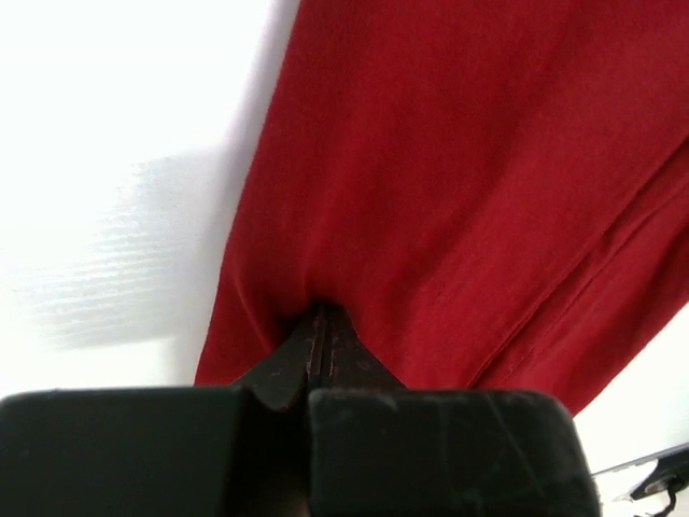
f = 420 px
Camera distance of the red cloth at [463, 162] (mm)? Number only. 122
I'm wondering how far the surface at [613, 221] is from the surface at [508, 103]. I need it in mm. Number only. 70
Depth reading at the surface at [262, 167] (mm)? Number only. 108
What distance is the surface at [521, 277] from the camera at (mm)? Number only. 160
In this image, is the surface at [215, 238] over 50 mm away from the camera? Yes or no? Yes
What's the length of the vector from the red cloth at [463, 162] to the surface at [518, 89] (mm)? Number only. 24
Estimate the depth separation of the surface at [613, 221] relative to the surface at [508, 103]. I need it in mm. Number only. 36
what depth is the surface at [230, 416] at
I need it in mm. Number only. 36
